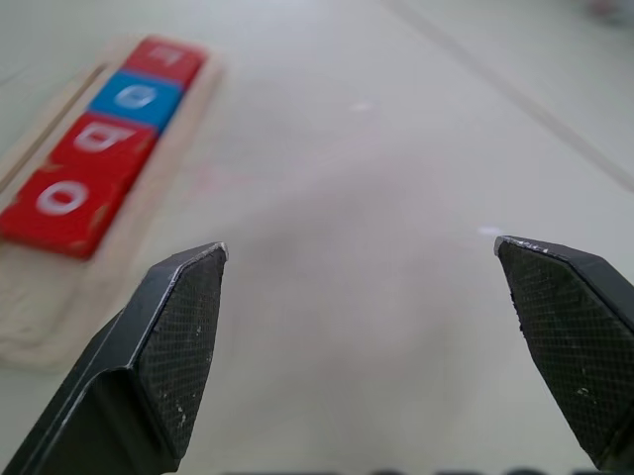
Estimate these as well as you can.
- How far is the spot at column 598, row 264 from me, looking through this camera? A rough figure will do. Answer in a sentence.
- The spot at column 598, row 264 appears at a camera distance of 7 cm.
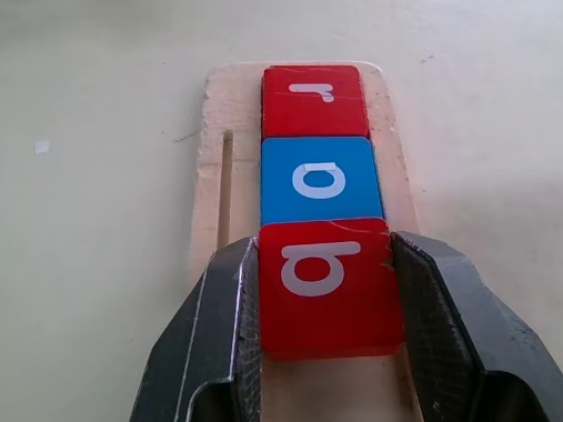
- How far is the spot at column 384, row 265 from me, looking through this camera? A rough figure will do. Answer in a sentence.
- The spot at column 384, row 265 appears at a camera distance of 10 cm.
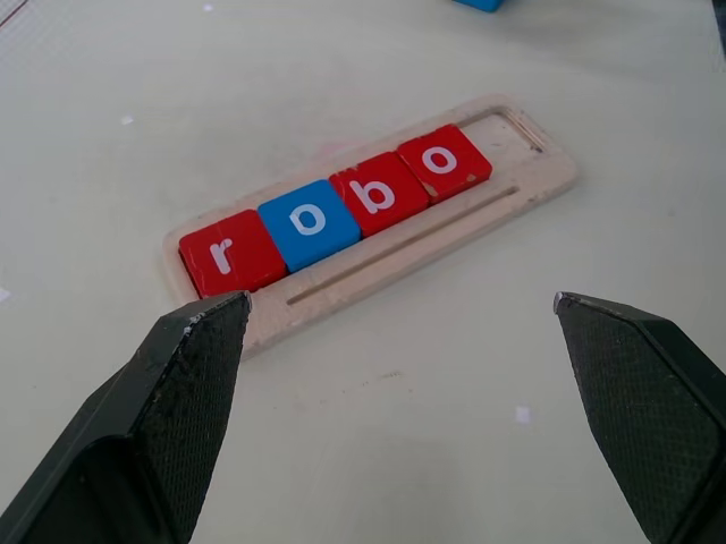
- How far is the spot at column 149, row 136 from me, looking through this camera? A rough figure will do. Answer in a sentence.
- The spot at column 149, row 136 appears at a camera distance of 19 cm.
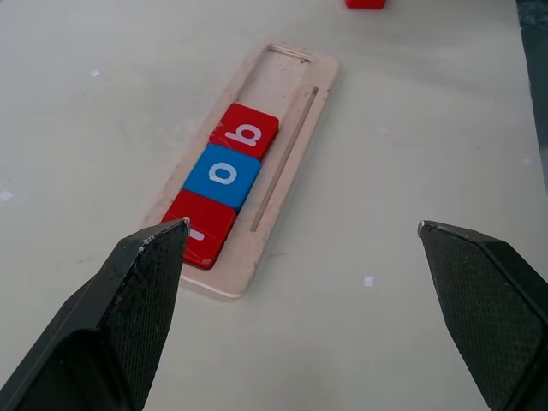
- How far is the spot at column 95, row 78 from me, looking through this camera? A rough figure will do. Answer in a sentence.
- The spot at column 95, row 78 appears at a camera distance of 20 cm.
